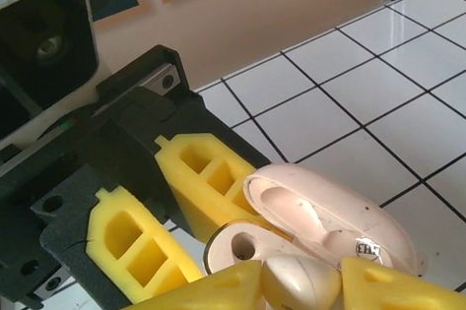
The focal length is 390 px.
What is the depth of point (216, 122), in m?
0.14
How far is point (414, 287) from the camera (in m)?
0.07
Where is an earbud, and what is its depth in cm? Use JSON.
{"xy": [299, 284], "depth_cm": 8.3}
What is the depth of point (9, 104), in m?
0.10
